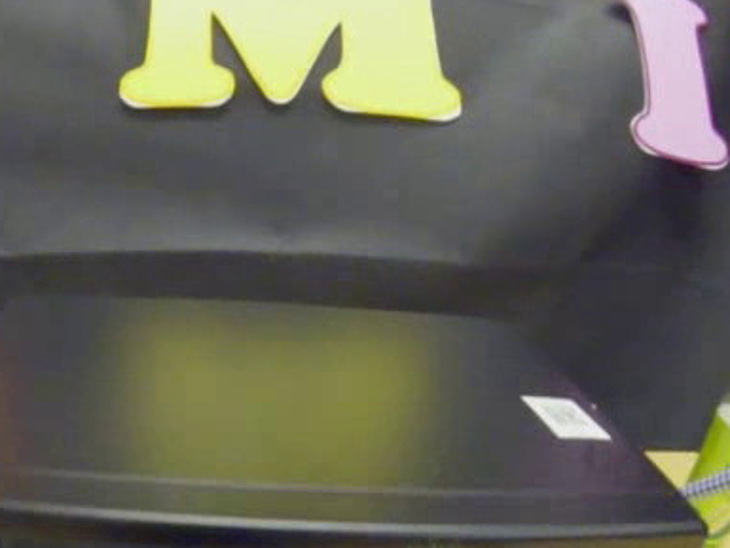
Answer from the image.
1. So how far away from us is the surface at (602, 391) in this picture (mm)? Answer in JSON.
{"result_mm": 723}
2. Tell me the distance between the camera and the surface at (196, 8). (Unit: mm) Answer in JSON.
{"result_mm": 568}
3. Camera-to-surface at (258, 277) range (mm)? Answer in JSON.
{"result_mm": 600}
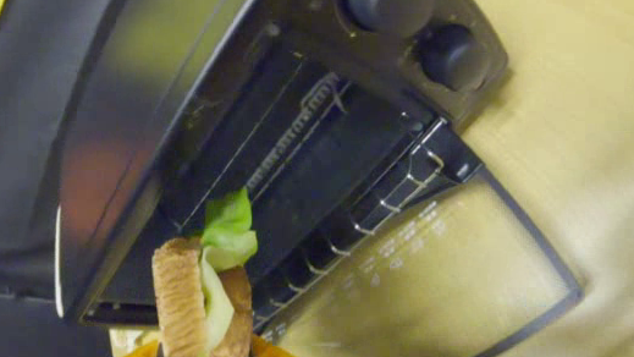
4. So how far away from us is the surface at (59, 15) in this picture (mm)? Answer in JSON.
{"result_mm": 445}
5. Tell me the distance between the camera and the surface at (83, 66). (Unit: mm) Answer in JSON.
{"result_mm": 510}
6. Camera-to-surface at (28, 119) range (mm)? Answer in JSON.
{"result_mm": 512}
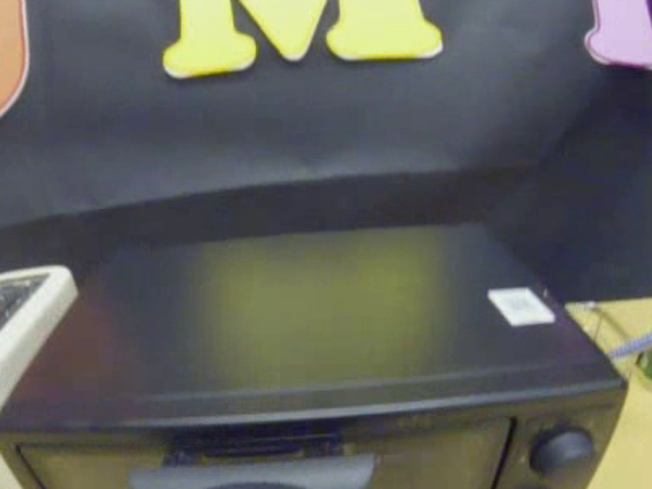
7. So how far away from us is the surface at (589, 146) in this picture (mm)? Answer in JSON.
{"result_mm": 676}
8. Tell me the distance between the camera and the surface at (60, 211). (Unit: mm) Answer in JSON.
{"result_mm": 605}
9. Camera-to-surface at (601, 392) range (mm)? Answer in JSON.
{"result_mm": 215}
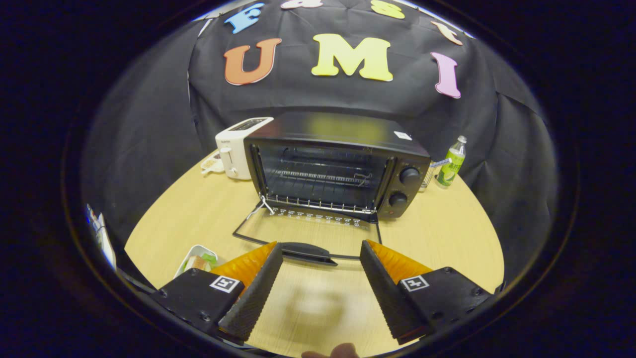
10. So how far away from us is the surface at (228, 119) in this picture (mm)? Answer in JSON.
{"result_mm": 638}
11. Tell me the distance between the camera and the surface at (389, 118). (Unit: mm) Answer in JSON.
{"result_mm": 607}
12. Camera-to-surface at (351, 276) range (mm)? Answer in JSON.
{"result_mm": 236}
